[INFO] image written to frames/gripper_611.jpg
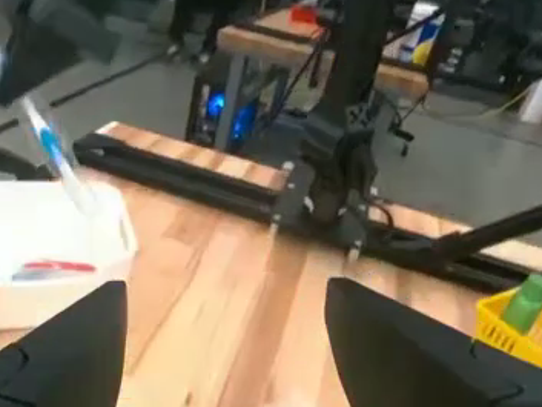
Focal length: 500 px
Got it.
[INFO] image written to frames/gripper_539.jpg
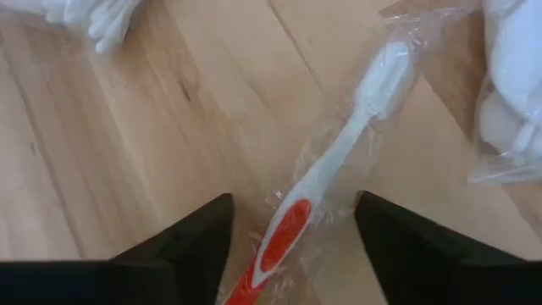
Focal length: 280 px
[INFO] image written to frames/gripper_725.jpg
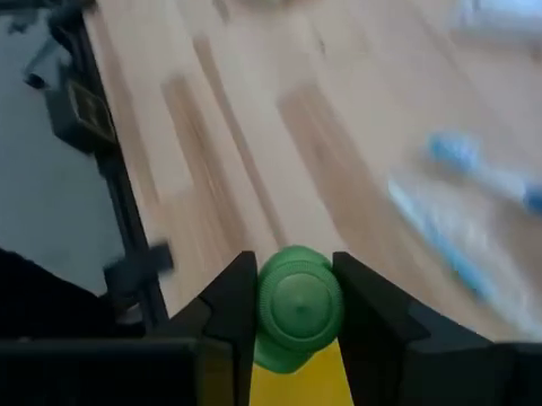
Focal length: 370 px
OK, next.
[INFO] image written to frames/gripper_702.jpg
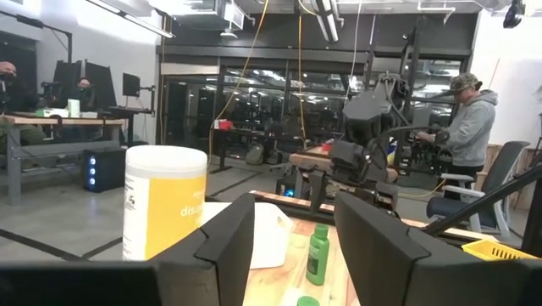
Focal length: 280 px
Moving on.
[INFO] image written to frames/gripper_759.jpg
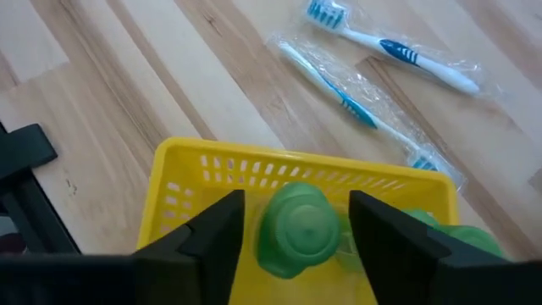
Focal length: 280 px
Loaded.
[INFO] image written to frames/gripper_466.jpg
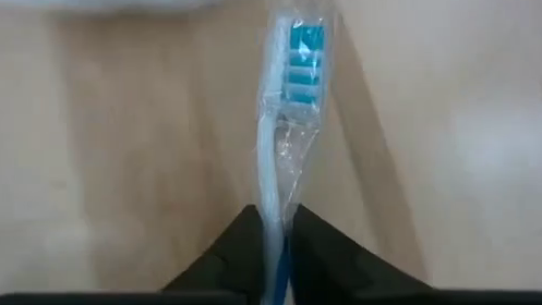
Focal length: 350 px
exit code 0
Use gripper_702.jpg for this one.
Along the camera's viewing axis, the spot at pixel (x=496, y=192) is 65 cm out.
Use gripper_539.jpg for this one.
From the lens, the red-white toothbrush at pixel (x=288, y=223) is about 10 cm away.
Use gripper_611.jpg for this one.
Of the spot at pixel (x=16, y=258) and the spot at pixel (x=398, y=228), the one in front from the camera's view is the spot at pixel (x=16, y=258).
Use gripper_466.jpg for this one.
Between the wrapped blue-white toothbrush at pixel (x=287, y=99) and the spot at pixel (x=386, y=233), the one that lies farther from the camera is the spot at pixel (x=386, y=233).
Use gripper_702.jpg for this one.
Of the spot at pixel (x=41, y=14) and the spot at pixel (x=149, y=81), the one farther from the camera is the spot at pixel (x=149, y=81).
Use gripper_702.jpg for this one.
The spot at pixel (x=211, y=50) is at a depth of 523 cm.
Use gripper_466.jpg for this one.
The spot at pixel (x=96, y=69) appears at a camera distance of 12 cm.
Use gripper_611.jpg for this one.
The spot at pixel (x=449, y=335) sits 8 cm from the camera.
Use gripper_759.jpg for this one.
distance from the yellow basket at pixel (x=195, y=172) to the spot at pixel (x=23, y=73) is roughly 14 cm
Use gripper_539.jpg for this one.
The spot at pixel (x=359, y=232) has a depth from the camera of 10 cm.
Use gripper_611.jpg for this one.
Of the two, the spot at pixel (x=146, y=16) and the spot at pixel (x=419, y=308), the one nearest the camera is the spot at pixel (x=419, y=308).
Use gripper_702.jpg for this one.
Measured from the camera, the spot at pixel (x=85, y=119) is 316 cm away.
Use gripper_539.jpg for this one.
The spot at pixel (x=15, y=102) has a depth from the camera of 12 cm.
